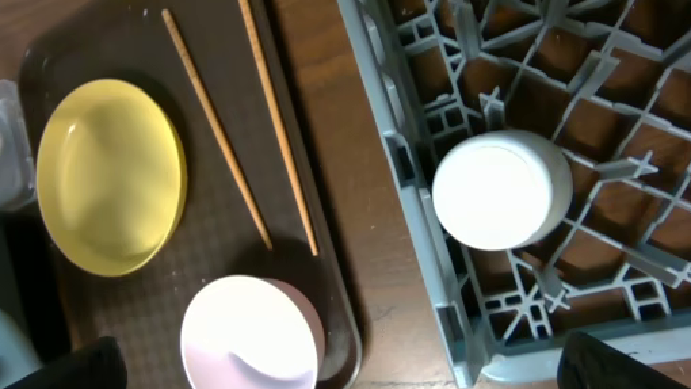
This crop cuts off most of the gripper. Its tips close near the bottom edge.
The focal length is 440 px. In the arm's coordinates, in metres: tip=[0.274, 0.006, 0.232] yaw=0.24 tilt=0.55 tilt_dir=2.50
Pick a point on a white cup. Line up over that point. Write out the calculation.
White cup: at (499, 191)
Where the gripper would land: (433, 275)
Error right in the picture ~ 0.031 m
Error up in the picture ~ 0.044 m
Picture right, in the arm's axes = (cos(yaw), sin(yaw)) = (cos(0.24), sin(0.24)) = (0.971, 0.238)
Picture up, in the arm's axes = (-sin(yaw), cos(yaw)) = (-0.238, 0.971)
Move = error right * picture right + error up * picture up = 0.031 * (0.971, 0.238) + 0.044 * (-0.238, 0.971) = (0.020, 0.050) m
Target = tip + move = (0.274, 0.006) + (0.020, 0.050) = (0.294, 0.056) m
Length of the move = sqrt(0.020**2 + 0.050**2) = 0.054 m
Lined up before the move (within 0.02 m)? 0.054 >= 0.02, so no
